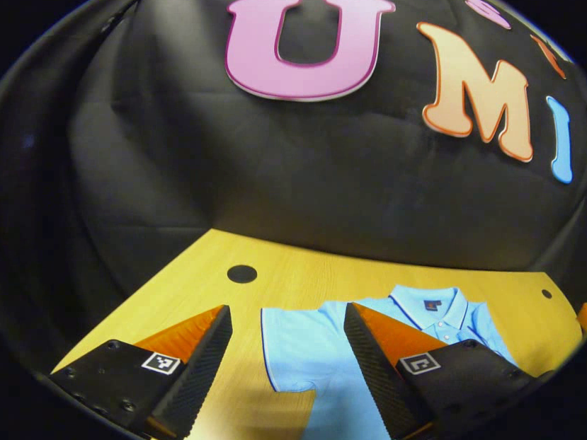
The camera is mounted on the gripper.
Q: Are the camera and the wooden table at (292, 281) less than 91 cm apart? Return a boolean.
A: True
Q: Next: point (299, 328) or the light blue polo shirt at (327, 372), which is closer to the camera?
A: The nearer to the camera, of point (299, 328) and the light blue polo shirt at (327, 372), is the light blue polo shirt at (327, 372).
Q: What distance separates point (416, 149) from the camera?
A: The distance from the camera to point (416, 149) is 33.3 cm.
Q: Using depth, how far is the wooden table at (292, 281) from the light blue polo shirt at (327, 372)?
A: In the real scene, the wooden table at (292, 281) and the light blue polo shirt at (327, 372) are separated by 18.7 cm, point to point.
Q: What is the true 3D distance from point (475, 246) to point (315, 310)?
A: Point (475, 246) and point (315, 310) sit about 41.3 cm from each other.
